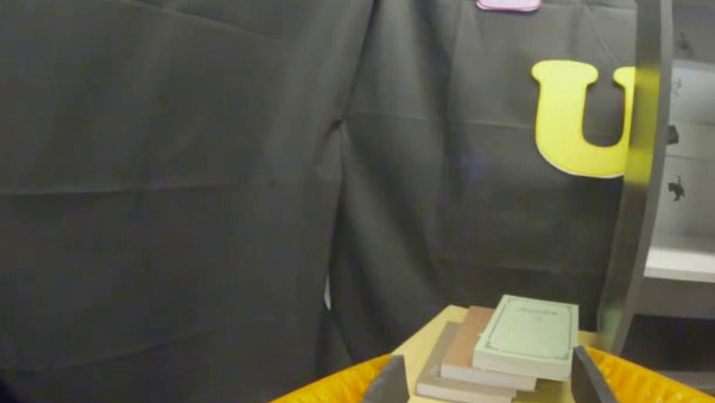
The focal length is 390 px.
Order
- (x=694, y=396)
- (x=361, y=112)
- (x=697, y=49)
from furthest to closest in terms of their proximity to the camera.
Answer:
(x=361, y=112)
(x=697, y=49)
(x=694, y=396)

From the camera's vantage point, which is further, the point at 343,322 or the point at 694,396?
the point at 343,322

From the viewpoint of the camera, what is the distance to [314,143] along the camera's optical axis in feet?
3.31

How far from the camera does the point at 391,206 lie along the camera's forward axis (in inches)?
41.38

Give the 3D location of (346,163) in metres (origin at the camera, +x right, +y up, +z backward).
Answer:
(-0.034, 0.120, -1.080)

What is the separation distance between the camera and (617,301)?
426 millimetres

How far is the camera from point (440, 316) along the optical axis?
0.94 meters

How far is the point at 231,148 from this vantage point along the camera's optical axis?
2.784 ft

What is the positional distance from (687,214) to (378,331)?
3.051ft

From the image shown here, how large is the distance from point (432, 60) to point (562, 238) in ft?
2.15

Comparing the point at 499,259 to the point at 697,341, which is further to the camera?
the point at 499,259

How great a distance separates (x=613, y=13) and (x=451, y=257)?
2.875ft

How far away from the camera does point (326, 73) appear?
1006 millimetres

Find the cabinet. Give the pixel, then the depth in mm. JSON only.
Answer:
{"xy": [652, 127], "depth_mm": 341}

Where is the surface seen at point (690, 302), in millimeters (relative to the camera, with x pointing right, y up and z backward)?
(625, -256, -509)

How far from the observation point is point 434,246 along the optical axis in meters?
1.01

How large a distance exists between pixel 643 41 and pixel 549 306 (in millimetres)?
642

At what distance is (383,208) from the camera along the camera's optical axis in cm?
105.7
